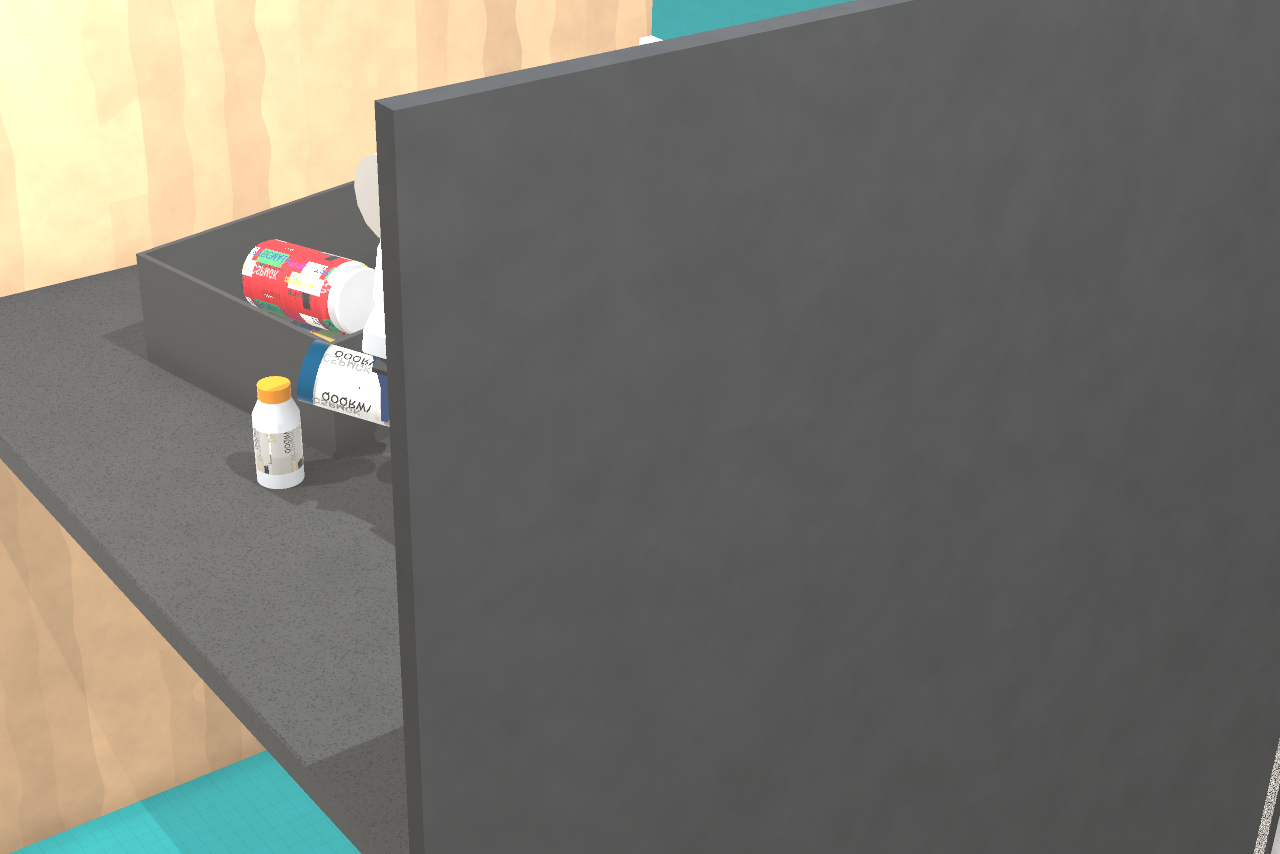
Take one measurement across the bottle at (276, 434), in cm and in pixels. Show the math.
Actual size: about 10.5 cm
Opposite edges: (272, 376), (281, 488)
Size in pixels = sqrt((281 - 272)^2 + (488 - 376)^2) = 112 px
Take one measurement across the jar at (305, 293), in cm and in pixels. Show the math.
Actual size: about 6.9 cm
Opposite edges: (298, 320), (319, 251)
Size in pixels = sqrt((319 - 298)^2 + (320 - 251)^2) = 72 px
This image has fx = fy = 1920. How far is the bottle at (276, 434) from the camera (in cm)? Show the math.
Distance from the camera = focal length * actual size / size in pixels = 1920 * 10.5 / 112 = 180.0 cm
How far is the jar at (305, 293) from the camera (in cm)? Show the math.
Distance from the camera = focal length * actual size / size in pixels = 1920 * 6.9 / 72 = 184.0 cm
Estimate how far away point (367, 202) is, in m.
1.544
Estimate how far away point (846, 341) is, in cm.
130.7
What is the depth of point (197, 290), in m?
1.877
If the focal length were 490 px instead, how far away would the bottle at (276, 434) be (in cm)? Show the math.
Distance from the camera = focal length * actual size / size in pixels = 490 * 10.5 / 112 = 45.9 cm
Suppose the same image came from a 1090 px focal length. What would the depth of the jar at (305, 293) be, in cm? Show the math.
Distance from the camera = focal length * actual size / size in pixels = 1090 * 6.9 / 72 = 104.5 cm
